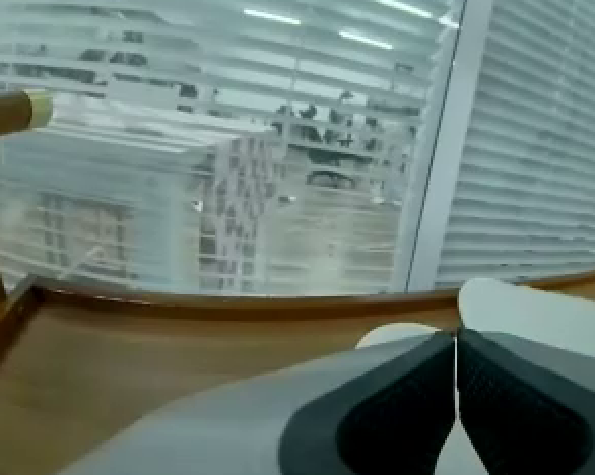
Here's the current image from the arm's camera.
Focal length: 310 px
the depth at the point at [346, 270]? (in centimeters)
35.5 cm

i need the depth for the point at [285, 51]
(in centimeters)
28.0 cm

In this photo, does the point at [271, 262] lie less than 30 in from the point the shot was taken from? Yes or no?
yes

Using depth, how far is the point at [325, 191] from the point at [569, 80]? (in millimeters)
356 mm

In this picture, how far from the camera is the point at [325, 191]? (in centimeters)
32.5 cm

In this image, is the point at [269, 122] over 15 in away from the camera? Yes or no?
no

